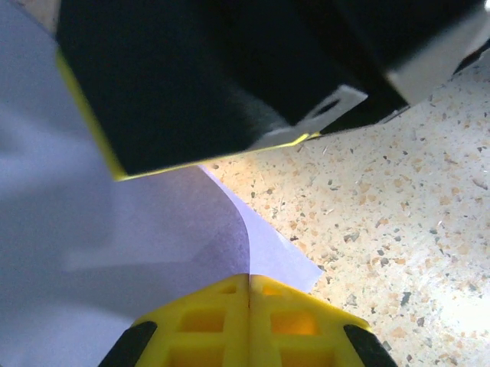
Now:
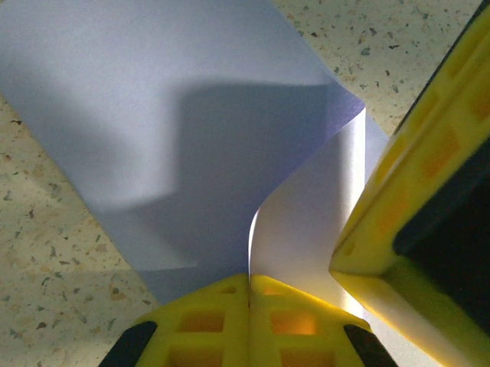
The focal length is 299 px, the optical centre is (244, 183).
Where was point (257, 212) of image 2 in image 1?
moved
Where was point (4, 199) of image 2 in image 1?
out of view
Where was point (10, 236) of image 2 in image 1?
out of view
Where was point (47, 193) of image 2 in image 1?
out of view
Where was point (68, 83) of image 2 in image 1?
out of view
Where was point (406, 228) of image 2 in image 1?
on the gripper
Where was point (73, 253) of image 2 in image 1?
out of view
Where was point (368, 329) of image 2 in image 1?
on the gripper
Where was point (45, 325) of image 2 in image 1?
out of view
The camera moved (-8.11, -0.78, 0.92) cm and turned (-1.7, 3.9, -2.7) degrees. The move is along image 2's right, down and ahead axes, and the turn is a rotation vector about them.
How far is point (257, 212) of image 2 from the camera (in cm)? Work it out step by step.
Match in image 1: it moved, so can't triangulate
Depth by eye ≈ 9.9 cm
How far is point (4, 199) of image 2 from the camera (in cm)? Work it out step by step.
Match in image 1: out of view, so can't triangulate
Depth by eye ≈ 9.5 cm
